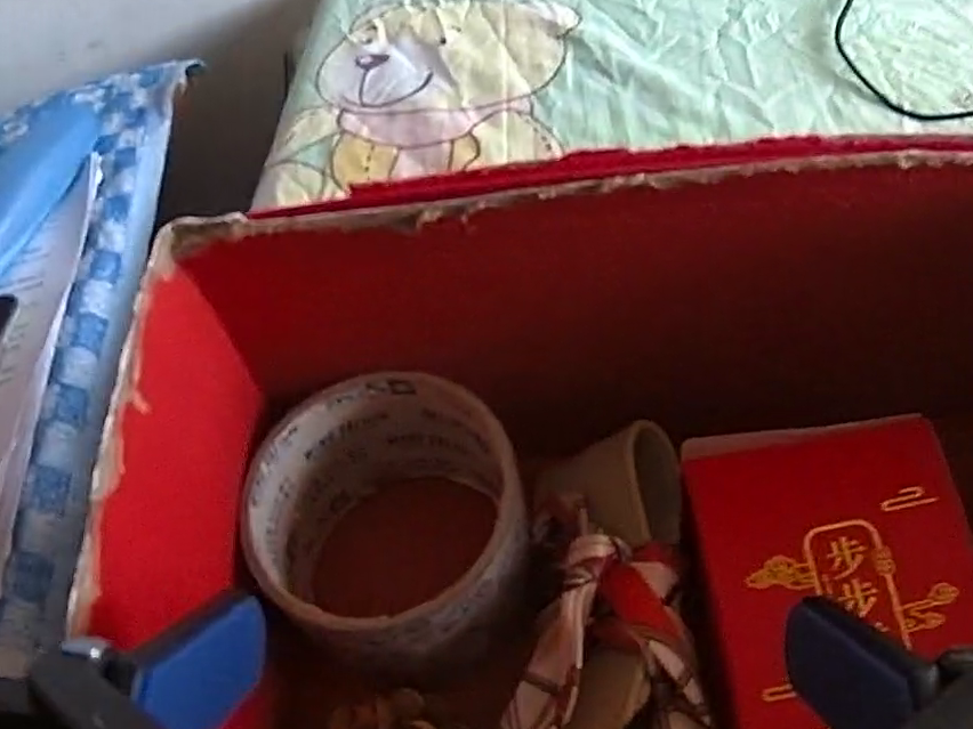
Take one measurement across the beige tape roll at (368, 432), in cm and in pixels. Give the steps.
Real size ≈ 8.7 cm
Edges: (368, 375), (399, 676)
Size in pixels = √((399 − 368)² + (676 − 375)²) = 303 px
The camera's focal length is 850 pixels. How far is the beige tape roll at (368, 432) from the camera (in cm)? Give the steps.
Depth = focal length × real size / size in pixels = 850 × 8.7 / 303 = 24.4 cm
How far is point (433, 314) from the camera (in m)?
0.224
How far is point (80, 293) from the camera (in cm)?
38.5
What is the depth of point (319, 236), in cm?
19.7
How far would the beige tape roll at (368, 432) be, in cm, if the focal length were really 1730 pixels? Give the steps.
Depth = focal length × real size / size in pixels = 1730 × 8.7 / 303 = 49.7 cm
